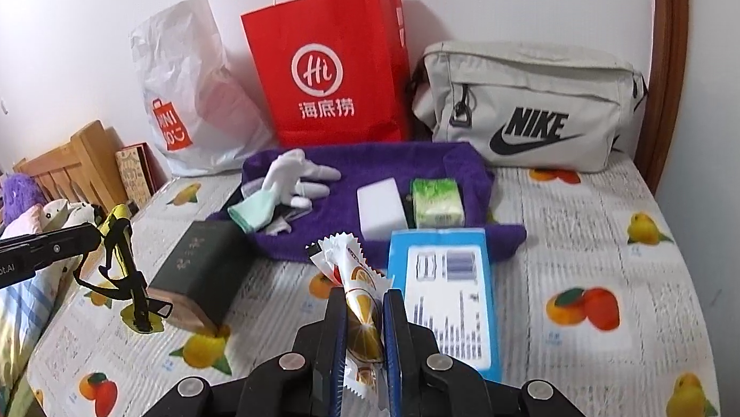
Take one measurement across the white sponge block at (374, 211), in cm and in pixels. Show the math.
True span ≈ 5.0 cm
Edge pixels: (359, 216), (402, 205)
Span in the image = √((402 - 359)² + (216 - 205)²) = 44 px
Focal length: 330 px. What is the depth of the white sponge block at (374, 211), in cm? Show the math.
Depth = focal length × true span / span in the image = 330 × 5.0 / 44 = 37.5 cm
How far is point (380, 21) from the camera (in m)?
0.391
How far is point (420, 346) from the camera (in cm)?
8.3
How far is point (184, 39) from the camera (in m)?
0.406
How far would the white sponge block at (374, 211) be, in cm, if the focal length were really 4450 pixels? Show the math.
Depth = focal length × true span / span in the image = 4450 × 5.0 / 44 = 505.7 cm
